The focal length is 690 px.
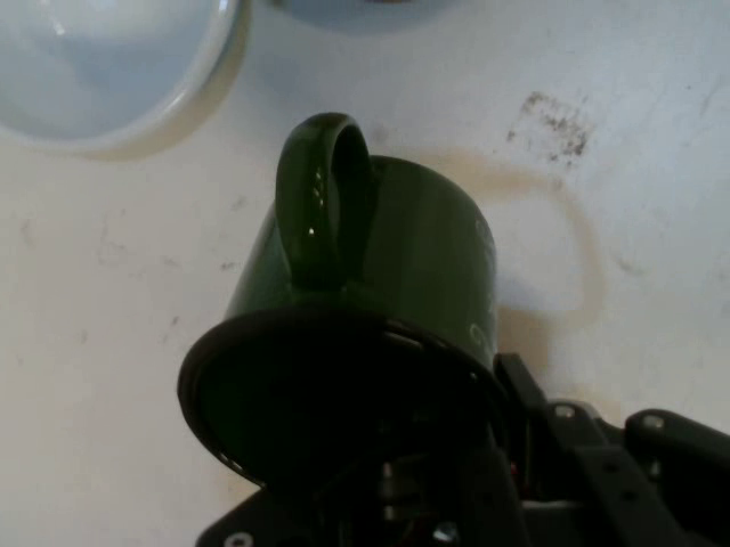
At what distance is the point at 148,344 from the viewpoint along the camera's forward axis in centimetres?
37.4

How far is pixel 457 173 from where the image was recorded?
1.089 ft

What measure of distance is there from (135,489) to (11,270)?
0.455 ft

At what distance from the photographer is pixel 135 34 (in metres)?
0.34

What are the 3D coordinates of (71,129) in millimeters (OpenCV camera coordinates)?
(-130, -64, 309)

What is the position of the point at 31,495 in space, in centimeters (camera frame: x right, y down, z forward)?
(-19.3, 12.9, 40.1)

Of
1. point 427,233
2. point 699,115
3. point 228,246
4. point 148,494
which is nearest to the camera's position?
point 427,233

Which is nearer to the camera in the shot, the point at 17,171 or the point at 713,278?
the point at 713,278

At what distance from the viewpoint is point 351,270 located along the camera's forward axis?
0.14 metres

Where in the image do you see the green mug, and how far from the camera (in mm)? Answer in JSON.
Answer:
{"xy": [376, 285], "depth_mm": 144}

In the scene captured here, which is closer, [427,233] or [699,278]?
[427,233]

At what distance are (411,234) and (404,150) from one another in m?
0.18

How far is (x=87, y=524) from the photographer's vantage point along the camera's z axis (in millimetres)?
399

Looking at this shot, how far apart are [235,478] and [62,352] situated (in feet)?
0.39

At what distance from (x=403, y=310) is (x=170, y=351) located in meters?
0.26

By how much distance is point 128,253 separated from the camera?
36.7 cm

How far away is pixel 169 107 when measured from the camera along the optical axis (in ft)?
0.94

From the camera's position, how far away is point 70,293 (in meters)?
0.38
